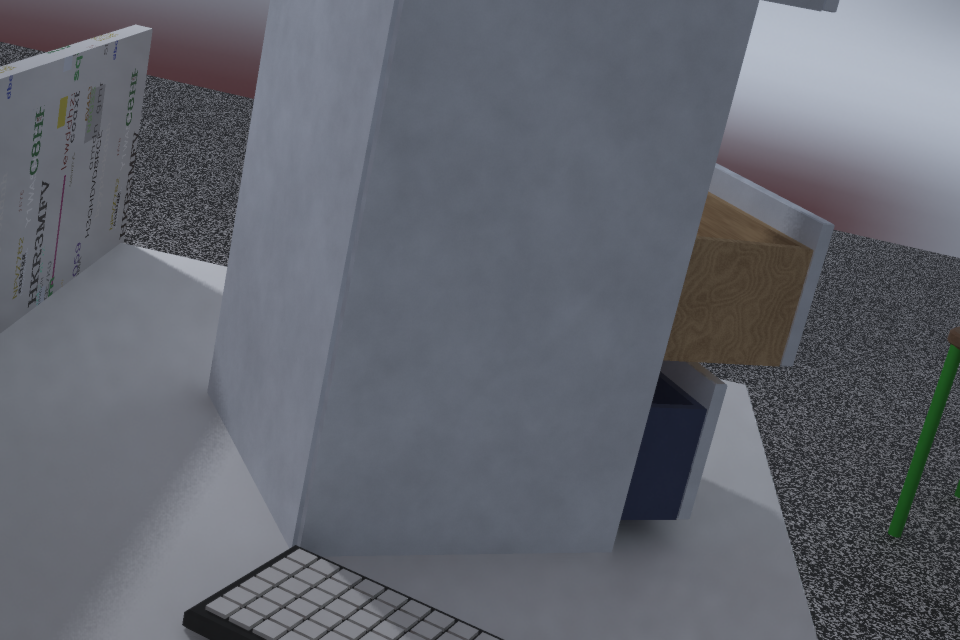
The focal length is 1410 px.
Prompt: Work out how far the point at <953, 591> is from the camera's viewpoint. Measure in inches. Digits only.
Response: 109.4

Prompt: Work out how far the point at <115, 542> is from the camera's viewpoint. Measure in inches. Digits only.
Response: 39.7

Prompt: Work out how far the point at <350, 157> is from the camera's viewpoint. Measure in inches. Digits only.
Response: 38.7

